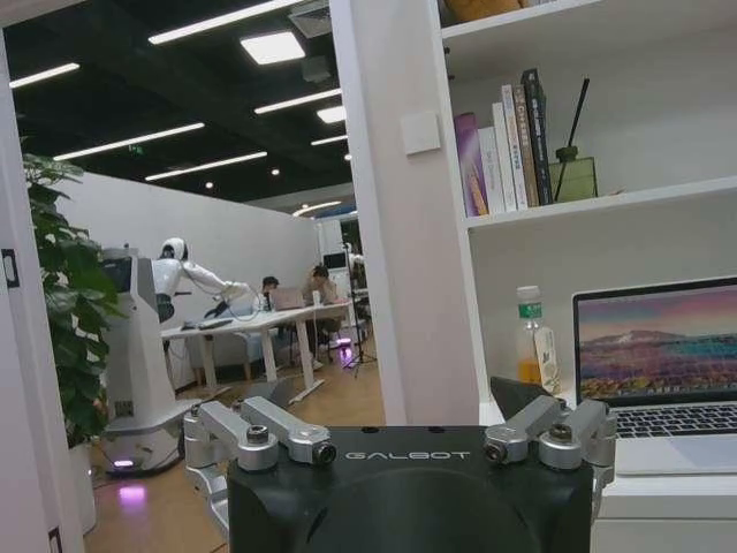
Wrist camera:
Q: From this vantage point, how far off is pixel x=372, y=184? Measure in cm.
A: approx. 112.1cm
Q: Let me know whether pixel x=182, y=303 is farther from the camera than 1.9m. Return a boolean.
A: true
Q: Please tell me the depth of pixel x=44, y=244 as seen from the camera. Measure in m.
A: approx. 1.985m
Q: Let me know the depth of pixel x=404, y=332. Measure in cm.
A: approx. 113.3cm
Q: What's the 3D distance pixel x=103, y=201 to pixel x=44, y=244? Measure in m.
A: approx. 2.453m
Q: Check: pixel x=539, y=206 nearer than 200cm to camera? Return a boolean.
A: true
